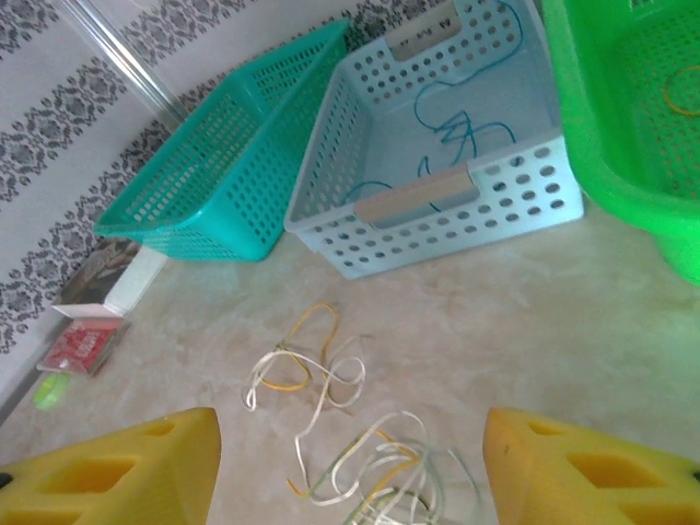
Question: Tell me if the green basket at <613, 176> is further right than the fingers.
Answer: yes

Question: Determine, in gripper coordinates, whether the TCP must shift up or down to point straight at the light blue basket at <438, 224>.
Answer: Down.

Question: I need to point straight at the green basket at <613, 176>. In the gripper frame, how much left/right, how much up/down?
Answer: Right: 4.4 in, up: 1.1 in.

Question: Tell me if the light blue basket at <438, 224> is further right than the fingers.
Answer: yes

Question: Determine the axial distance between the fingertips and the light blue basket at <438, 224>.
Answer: Roughly 8.7 in.

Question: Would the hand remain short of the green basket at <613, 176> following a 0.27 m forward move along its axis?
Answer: no

